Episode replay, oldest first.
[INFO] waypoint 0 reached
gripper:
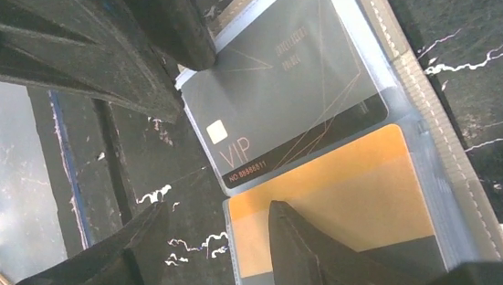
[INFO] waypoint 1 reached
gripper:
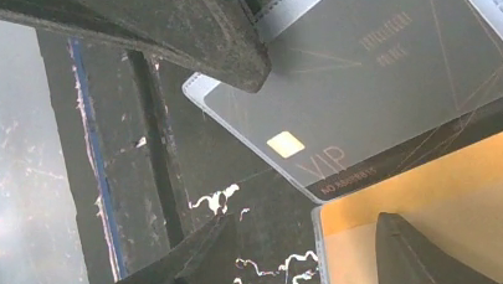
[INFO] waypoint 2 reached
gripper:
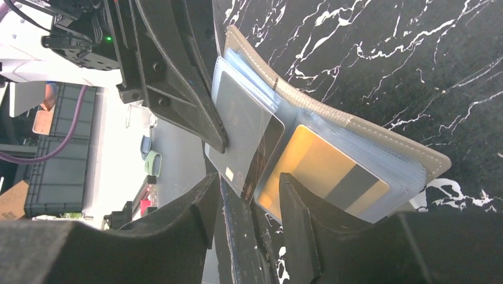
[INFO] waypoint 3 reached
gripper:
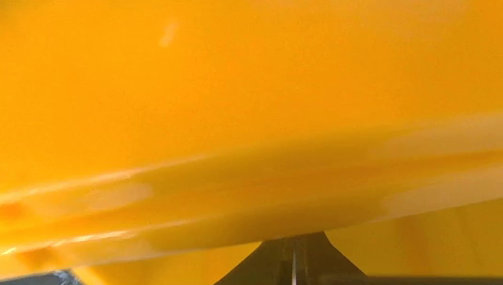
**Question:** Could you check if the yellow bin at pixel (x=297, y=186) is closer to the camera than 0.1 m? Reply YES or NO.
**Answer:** YES

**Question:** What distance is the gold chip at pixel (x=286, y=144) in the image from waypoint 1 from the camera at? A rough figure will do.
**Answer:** 0.17 m

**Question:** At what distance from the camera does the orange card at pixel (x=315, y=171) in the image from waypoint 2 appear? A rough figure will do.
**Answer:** 0.14 m

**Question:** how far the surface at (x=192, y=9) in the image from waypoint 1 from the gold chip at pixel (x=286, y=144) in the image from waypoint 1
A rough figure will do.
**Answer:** 0.06 m

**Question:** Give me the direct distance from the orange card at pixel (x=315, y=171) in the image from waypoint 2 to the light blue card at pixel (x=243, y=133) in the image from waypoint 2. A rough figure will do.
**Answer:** 0.05 m

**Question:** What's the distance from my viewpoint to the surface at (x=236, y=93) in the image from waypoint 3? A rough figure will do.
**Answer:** 0.08 m

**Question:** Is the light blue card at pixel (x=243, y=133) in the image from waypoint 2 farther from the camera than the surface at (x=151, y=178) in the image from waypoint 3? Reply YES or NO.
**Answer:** YES

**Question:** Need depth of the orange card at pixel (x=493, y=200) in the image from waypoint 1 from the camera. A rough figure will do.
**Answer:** 0.12 m

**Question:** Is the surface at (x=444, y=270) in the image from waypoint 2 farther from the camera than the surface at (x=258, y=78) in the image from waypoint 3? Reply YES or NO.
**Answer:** NO

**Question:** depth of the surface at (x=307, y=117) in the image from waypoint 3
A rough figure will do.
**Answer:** 0.07 m

